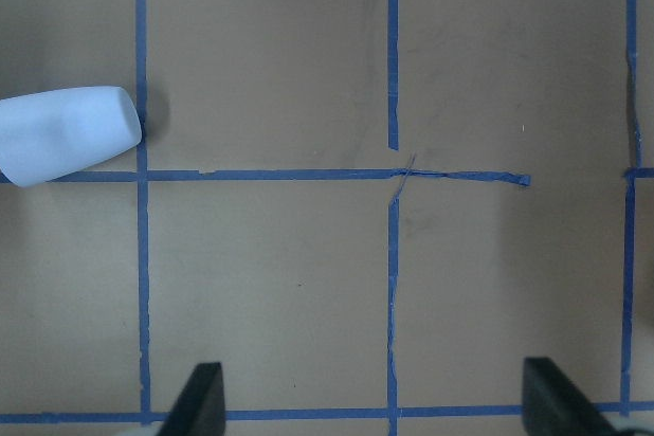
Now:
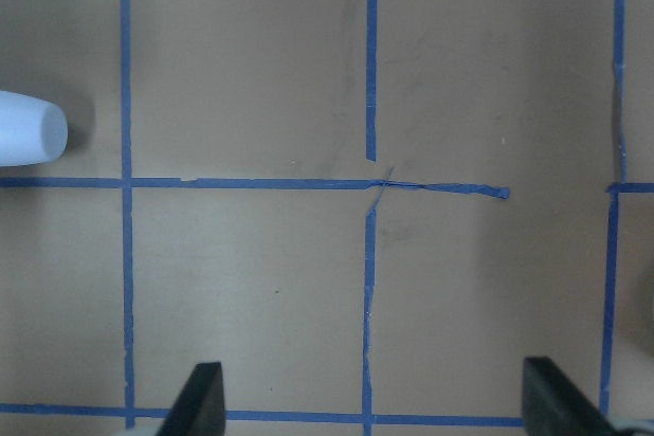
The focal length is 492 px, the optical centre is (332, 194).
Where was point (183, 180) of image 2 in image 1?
[201, 172]
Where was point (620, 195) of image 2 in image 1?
[636, 180]
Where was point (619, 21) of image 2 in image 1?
[631, 11]
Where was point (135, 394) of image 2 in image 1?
[152, 397]
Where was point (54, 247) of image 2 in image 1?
[64, 244]
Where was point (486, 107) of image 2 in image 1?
[506, 95]
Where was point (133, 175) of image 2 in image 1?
[149, 168]
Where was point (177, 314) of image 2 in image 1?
[195, 312]
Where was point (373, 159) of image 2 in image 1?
[395, 148]
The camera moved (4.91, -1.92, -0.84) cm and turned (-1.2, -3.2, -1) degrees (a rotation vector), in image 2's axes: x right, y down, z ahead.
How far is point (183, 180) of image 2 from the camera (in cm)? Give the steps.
Same point in image 1: (201, 172)
Lens distortion: small
With the camera's turn undone = (201, 172) rotated by (1.2, 3.2, 1) degrees = (230, 160)
Shift in x = 230 - 183 = 47 px
Pixels from centre = 230 - 332 = -102 px
Depth = (focal length * move right - pixels from centre * move ahead) / shift = (492 * 4.91 - (-102) * (-0.84)) / 47 = (2415.72 - 85.68) / 47 = 2330.04 / 47 = 49.6 cm
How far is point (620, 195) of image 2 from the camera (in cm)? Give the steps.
Same point in image 1: (636, 180)
Lens distortion: small
With the camera's turn undone = (636, 180) rotated by (1.2, 3.2, 1) degrees = (676, 175)
Shift in x = 676 - 620 = 56 px
Pixels from centre = 676 - 332 = 344 px
Depth = (focal length * move right - pixels from centre * move ahead) / shift = (492 * 4.91 - 344 * (-0.84)) / 56 = (2415.72 - (-288.96)) / 56 = 2704.68 / 56 = 48.3 cm
